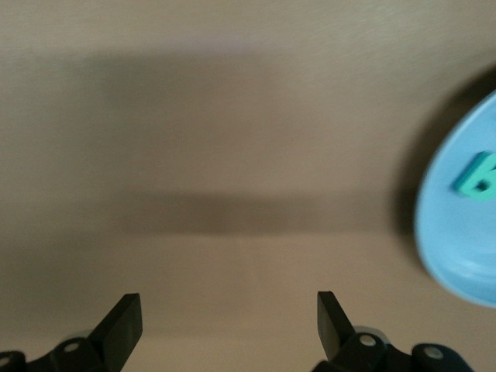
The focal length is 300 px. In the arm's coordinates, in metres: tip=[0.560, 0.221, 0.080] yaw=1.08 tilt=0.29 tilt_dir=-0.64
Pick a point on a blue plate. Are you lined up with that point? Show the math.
Blue plate: at (455, 213)
Spot straight below the gripper: (239, 221)
Gap right in the image ≈ 0.166 m
Gap up in the image ≈ 0.009 m
Image right, in the arm's axes = (cos(yaw), sin(yaw)) = (cos(1.08), sin(1.08)) = (0.471, 0.882)
Image up, in the arm's axes = (-sin(yaw), cos(yaw)) = (-0.882, 0.471)
Move = gap right × image right + gap up × image up = 0.166 × (0.471, 0.882) + 0.009 × (-0.882, 0.471) = (0.070, 0.151) m
Goal = tip + move = (0.560, 0.221) + (0.070, 0.151) = (0.630, 0.372) m
Length of the move = √(0.070² + 0.151²) = 0.166 m
Lined up (within 0.02 m)? 0.166 ≥ 0.02, so no
